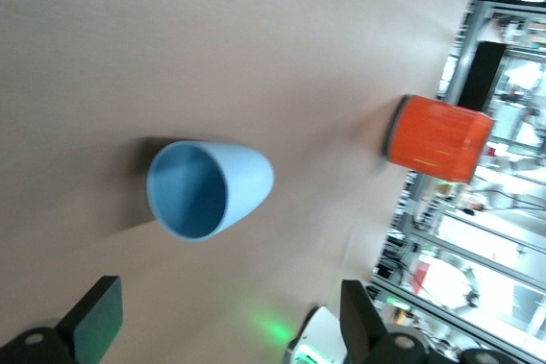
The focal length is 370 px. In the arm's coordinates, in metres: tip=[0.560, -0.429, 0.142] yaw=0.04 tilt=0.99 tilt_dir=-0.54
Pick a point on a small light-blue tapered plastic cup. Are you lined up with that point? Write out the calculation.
Small light-blue tapered plastic cup: pixel (206, 184)
Where the gripper would land if it went straight down: (60, 185)
Offset right in the image ≈ 0.115 m
Offset up in the image ≈ -0.062 m
Image right, in the arm's axes = (cos(yaw), sin(yaw)) = (cos(0.04), sin(0.04)) = (0.999, 0.040)
Image up, in the arm's axes = (-sin(yaw), cos(yaw)) = (-0.040, 0.999)
Move = offset right × image right + offset up × image up = 0.115 × (0.999, 0.040) + (-0.062) × (-0.040, 0.999) = (0.117, -0.057) m
Goal = tip + move = (0.560, -0.429) + (0.117, -0.057) = (0.677, -0.486) m
Length of the move = √(0.117² + (-0.057)²) = 0.130 m
Lined up (within 0.02 m)? 0.130 ≥ 0.02, so no
